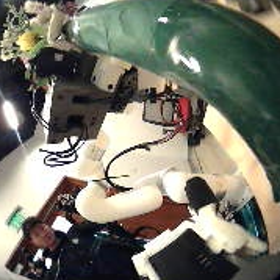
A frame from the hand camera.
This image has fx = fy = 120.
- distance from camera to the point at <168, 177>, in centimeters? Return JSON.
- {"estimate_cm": 42}
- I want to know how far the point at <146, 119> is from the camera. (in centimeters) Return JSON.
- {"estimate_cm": 200}
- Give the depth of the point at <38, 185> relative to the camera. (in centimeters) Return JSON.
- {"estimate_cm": 139}
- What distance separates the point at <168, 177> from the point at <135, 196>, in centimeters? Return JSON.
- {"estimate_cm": 13}
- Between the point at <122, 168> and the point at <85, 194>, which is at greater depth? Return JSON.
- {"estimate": "point at <122, 168>"}
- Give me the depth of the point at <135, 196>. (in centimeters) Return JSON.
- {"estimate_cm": 38}
